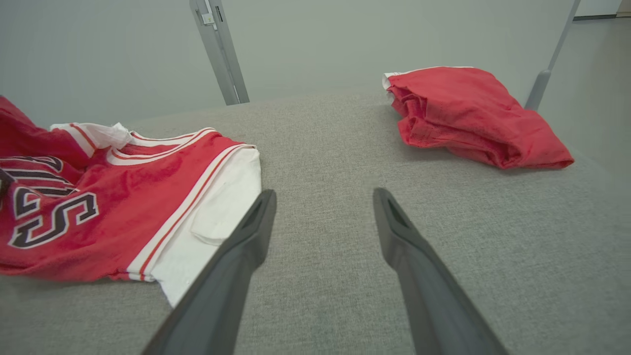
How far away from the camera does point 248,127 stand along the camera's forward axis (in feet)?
1.090

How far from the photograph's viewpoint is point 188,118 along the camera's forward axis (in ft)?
1.271

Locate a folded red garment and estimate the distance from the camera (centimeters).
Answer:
[469,114], 21.7 centimeters

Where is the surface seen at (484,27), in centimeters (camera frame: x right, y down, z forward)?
(49.2, -43.0, 67.8)

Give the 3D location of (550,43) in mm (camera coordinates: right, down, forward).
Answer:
(772, -436, 748)

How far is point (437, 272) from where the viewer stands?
6.8 centimetres

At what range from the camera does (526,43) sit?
0.732 m

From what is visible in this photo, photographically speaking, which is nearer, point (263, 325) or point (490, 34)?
point (263, 325)

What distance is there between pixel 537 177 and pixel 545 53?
0.885 metres

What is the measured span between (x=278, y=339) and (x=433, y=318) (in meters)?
0.119

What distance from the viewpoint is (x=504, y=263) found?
0.552 ft

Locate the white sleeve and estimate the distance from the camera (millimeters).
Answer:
[211, 206], 203 millimeters

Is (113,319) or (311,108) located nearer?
(113,319)

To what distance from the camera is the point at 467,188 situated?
22.0cm

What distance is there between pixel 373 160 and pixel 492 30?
29.72 inches

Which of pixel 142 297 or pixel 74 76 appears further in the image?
pixel 74 76

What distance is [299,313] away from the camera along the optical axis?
0.511 feet

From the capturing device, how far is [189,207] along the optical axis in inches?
8.34

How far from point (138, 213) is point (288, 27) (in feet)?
1.901
